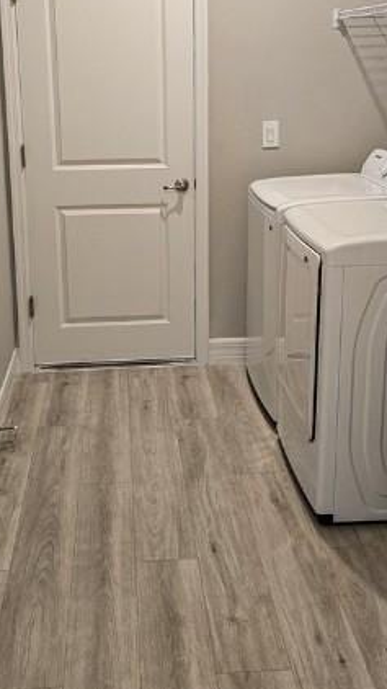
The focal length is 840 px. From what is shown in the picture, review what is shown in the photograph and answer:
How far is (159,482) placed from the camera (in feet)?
9.67

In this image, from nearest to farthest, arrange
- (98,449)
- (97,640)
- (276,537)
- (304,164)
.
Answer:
(97,640) → (276,537) → (98,449) → (304,164)

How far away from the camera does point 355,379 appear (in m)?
2.56

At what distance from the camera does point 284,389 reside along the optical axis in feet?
9.95

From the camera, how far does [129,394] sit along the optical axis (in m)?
3.67

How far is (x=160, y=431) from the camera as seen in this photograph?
3.31 m

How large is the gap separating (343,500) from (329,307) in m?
0.62

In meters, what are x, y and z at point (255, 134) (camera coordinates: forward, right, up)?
(3.67, 0.28, 0.94)

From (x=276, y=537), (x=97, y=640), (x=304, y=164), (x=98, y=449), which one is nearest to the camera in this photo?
(x=97, y=640)

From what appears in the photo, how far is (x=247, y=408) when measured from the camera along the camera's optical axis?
11.5 ft

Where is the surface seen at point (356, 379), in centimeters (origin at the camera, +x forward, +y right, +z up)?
(256, 49, -10)

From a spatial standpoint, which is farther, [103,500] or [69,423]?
[69,423]

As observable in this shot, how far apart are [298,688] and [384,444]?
0.82m

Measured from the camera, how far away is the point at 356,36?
3.58m

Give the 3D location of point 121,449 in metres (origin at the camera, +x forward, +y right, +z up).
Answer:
(3.17, -0.27, -0.39)

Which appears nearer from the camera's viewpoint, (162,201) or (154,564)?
(154,564)

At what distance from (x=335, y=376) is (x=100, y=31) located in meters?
1.88

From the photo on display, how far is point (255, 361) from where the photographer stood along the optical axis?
361cm

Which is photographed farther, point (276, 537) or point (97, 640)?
point (276, 537)

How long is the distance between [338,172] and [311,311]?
1.39 metres

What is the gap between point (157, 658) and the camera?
2143 mm

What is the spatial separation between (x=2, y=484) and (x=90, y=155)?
1.48 meters

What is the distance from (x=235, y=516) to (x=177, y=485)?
0.27m
